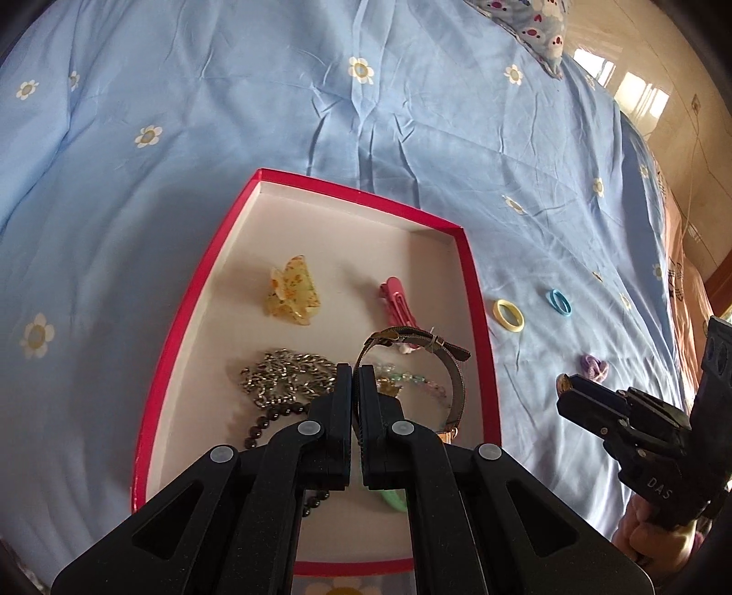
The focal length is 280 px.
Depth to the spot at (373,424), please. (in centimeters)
8.1 cm from the camera.

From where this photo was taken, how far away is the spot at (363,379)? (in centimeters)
I'd estimate 10.8 cm.

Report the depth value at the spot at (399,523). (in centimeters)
13.2 cm from the camera.

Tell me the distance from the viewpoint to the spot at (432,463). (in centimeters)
Roughly 6.1 cm.

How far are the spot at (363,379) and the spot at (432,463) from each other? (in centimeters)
Roughly 5.0 cm in a straight line.

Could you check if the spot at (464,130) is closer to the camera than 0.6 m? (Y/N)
Y

